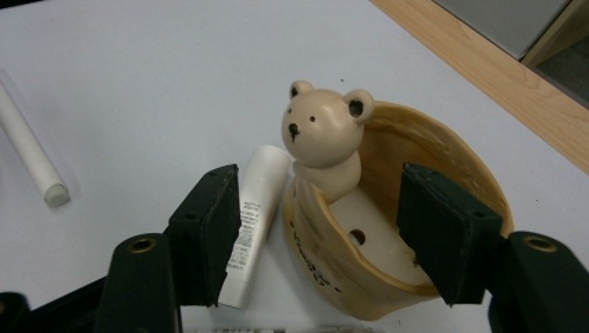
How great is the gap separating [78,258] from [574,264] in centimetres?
20.4

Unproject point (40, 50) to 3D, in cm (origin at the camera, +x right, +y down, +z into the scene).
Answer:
(-20.9, -9.6, 24.8)

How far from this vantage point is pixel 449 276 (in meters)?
0.07

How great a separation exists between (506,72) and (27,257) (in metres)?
0.40

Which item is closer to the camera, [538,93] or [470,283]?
[470,283]

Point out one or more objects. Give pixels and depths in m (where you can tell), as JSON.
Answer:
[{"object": "white tube", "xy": [257, 214], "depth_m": 0.159}, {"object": "beige wooden bear-headed holder", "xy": [388, 229]}]

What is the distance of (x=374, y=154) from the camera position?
0.15 meters

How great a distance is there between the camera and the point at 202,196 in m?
0.08

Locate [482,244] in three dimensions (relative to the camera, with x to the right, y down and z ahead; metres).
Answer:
(0.043, 0.018, 0.068)

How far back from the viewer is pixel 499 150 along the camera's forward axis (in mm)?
216

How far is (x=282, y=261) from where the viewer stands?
6.62 inches

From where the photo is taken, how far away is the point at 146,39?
0.858 ft

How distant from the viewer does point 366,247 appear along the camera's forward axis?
16.6 cm

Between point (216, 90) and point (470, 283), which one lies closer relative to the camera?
point (470, 283)

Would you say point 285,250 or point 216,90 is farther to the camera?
point 216,90

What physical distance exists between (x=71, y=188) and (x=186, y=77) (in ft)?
0.37

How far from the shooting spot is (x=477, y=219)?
0.07 meters

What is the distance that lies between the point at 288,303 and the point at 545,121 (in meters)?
0.27
